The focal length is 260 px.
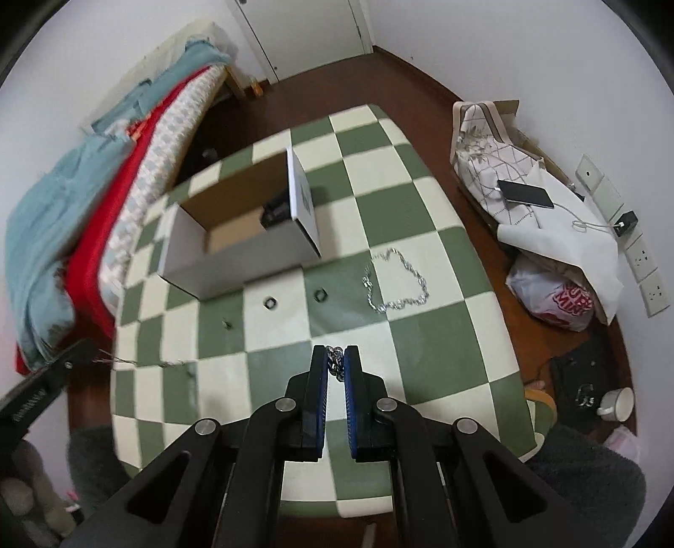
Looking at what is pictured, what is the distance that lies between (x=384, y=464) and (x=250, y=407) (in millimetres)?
141

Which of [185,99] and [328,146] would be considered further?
[185,99]

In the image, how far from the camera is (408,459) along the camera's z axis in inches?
1.85

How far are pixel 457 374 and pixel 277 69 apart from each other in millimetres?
2402

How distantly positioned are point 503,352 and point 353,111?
440 millimetres

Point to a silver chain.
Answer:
[335,362]

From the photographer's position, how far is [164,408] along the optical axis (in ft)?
0.824

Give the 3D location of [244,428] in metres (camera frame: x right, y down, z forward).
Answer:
(-0.026, 0.043, 0.061)

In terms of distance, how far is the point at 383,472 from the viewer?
172mm

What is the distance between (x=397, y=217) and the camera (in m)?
0.280

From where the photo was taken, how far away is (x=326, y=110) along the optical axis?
125.5 centimetres

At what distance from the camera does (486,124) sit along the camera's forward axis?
0.564m

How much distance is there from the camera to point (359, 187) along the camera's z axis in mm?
315

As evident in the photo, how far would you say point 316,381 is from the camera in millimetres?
83

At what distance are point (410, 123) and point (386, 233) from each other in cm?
103.7

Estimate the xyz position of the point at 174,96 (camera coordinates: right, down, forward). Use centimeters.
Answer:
(-89.9, -101.2, 99.0)

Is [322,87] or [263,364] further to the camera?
[322,87]

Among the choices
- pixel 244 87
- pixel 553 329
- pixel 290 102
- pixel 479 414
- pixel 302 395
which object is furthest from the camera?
pixel 244 87
